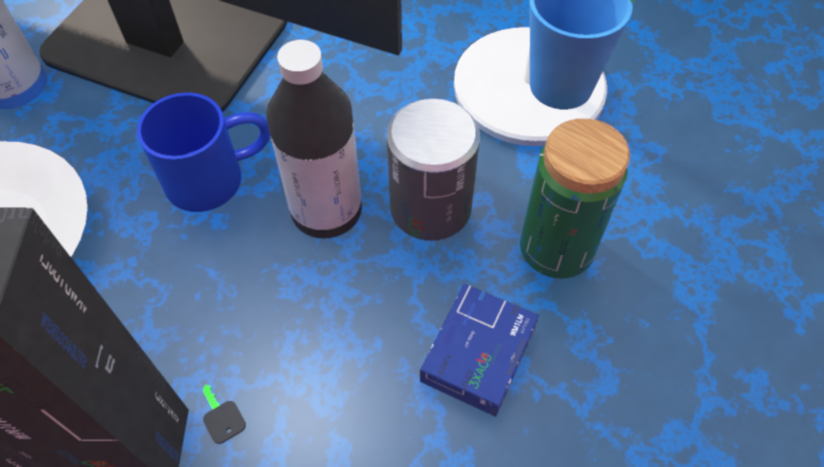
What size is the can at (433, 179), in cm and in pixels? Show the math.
True size ≈ 12.4 cm
Opposite edges: (433, 99), (433, 240)
Apparent size = 240 − 99 = 141 px
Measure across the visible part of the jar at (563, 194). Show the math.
True size ≈ 6.3 cm
Opposite edges: (533, 182), (611, 214)
Apparent size = √((611 − 533)² + (214 − 182)²) = 84 px
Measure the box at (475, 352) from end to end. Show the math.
True size ≈ 8.7 cm
Opposite edges: (456, 398), (500, 298)
Apparent size = √((500 − 456)² + (398 − 298)²) = 109 px
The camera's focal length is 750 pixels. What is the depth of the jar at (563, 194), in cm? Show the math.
Depth = focal length × true size / apparent size = 750 × 6.3 / 84 = 56.2 cm
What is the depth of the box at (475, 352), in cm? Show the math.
Depth = focal length × true size / apparent size = 750 × 8.7 / 109 = 59.9 cm
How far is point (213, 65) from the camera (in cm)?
76.5
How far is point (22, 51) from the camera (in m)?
0.720
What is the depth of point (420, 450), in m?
0.568
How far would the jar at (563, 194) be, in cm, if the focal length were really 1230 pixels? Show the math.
Depth = focal length × true size / apparent size = 1230 × 6.3 / 84 = 92.2 cm
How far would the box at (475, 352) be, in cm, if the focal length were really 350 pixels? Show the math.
Depth = focal length × true size / apparent size = 350 × 8.7 / 109 = 27.9 cm
